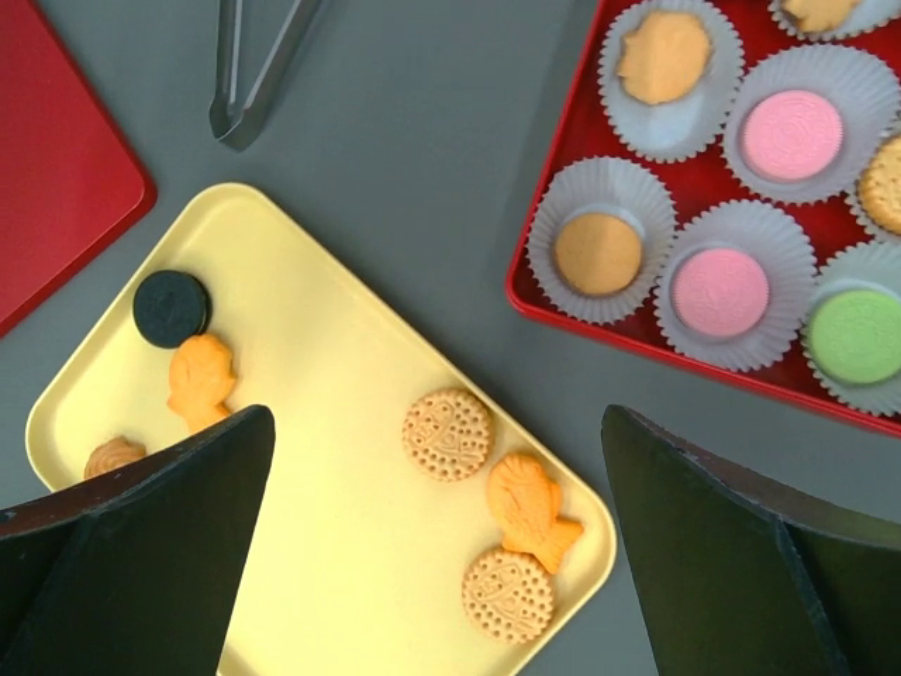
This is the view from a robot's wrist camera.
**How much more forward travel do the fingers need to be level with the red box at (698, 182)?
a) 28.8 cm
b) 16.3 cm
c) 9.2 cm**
b

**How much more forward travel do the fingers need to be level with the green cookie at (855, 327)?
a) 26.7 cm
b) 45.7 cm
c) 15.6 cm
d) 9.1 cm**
d

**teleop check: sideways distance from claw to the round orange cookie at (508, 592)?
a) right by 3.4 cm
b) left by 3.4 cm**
a

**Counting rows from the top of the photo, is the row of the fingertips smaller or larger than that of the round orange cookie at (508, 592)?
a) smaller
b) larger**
a

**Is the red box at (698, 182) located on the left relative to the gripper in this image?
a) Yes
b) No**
b

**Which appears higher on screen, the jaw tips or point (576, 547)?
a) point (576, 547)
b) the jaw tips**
b

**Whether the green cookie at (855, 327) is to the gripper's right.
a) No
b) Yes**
b

